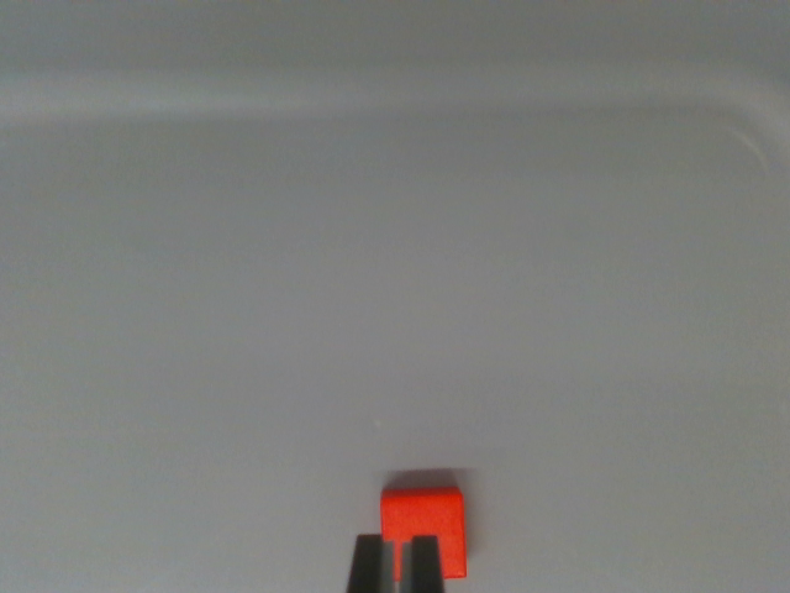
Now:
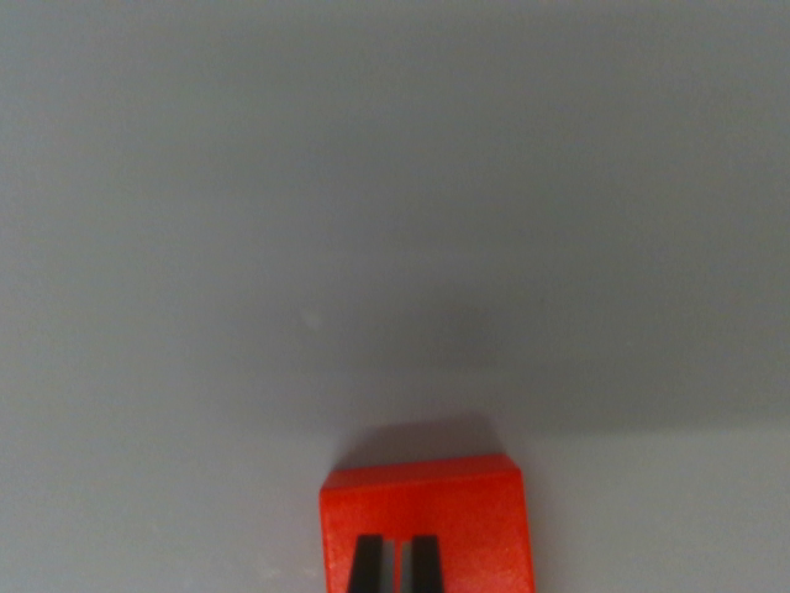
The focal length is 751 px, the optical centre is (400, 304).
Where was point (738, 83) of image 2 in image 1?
[565, 330]
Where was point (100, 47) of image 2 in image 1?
[293, 302]
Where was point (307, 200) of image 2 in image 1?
[378, 371]
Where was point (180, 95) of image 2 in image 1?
[326, 324]
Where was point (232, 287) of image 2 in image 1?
[343, 407]
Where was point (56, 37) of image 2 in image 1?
[274, 296]
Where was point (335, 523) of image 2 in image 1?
[386, 511]
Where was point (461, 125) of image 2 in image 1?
[445, 342]
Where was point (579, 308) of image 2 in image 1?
[492, 424]
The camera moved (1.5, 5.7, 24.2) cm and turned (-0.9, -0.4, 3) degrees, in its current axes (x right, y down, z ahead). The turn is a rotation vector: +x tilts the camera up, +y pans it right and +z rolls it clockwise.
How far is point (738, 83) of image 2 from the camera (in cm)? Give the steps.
In image 1: (565, 330)
Lens distortion: small
With the camera's turn undone = (565, 330) rotated by (0.9, 0.4, -3) degrees = (571, 309)
Parallax in y = 309 - 83 = 226 px
Pixels from centre = 309 - 304 = 5 px
Depth = (focal length * move down - pixels from centre * move ahead) / parallax = (751 * 5.7 - 5 * 24.2) / 226 = (4280.7 - 121) / 226 = 4159.7 / 226 = 18.4 cm
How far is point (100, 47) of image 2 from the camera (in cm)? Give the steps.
In image 1: (293, 302)
Lens distortion: small
With the camera's turn undone = (293, 302) rotated by (0.9, 0.4, -3) degrees = (298, 296)
Parallax in y = 296 - 47 = 249 px
Pixels from centre = 296 - 304 = -8 px
Depth = (focal length * move down - pixels from centre * move ahead) / parallax = (751 * 5.7 - (-8) * 24.2) / 249 = (4280.7 - (-193.6)) / 249 = 4474.3 / 249 = 18.0 cm
